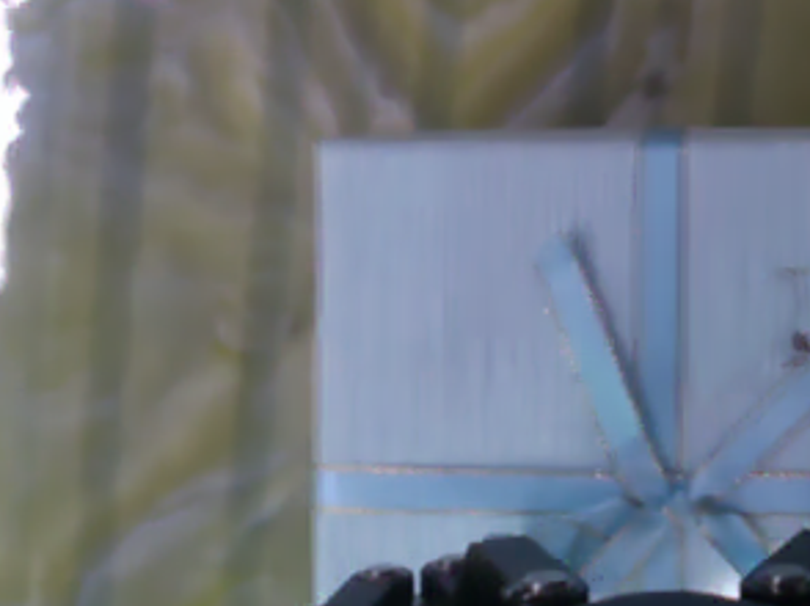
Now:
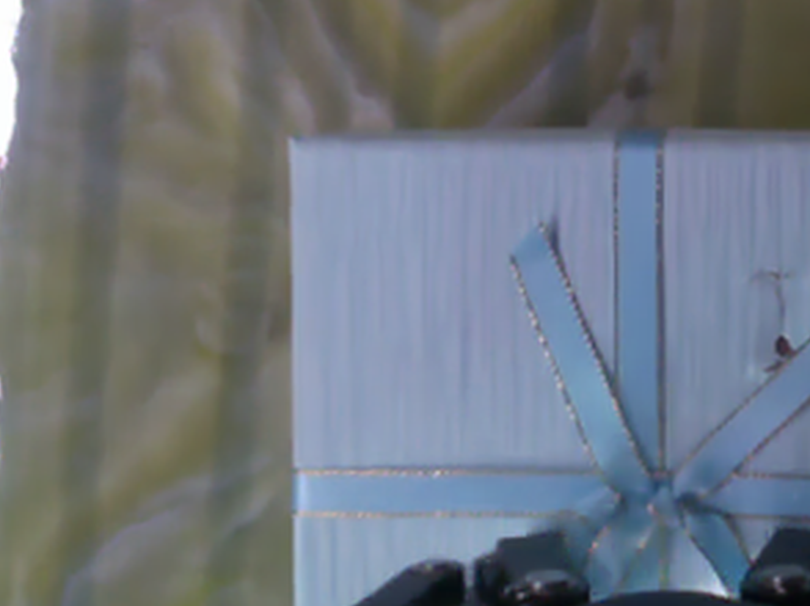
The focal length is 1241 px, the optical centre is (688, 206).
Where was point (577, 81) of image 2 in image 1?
[596, 81]
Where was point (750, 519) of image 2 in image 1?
[768, 517]
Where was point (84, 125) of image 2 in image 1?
[106, 128]
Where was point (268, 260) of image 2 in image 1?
[291, 260]
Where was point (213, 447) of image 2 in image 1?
[239, 445]
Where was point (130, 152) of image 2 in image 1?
[153, 155]
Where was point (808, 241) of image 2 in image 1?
out of view
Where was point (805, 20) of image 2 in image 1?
out of view
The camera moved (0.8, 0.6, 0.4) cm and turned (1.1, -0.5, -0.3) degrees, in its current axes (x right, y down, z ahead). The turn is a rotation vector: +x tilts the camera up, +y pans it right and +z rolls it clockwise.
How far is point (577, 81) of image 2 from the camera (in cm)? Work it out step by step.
In image 1: (596, 81)
Lens distortion: small
Without the rotation = (596, 81) rotated by (-1.1, 0.5, 0.3) degrees = (608, 105)
Parallax in x = 608 - 577 = 31 px
Pixels from centre = 608 - 688 = -80 px
Depth = (focal length * move right - pixels from centre * move ahead) / parallax = (1241 * 0.8 - (-80) * 0.4) / 31 = (992.8 - (-32)) / 31 = 1024.8 / 31 = 33.1 cm
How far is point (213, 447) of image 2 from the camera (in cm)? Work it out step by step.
In image 1: (239, 445)
Lens distortion: small
Without the rotation = (239, 445) rotated by (-1.1, 0.5, 0.3) degrees = (248, 467)
Parallax in x = 248 - 213 = 35 px
Pixels from centre = 248 - 688 = -440 px
Depth = (focal length * move right - pixels from centre * move ahead) / parallax = (1241 * 0.8 - (-440) * 0.4) / 35 = (992.8 - (-176)) / 35 = 1168.8 / 35 = 33.4 cm
